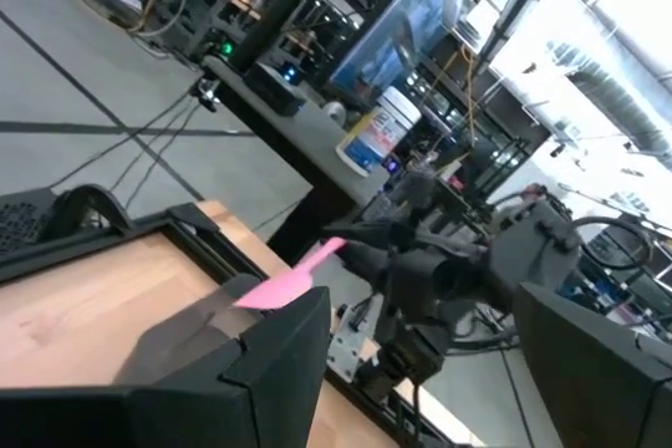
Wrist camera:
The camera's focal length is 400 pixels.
What distance is the pink spatula seen at (275, 293) from the robot's fingertips?
(A) 7 inches (B) 5 inches
(A) 7 inches
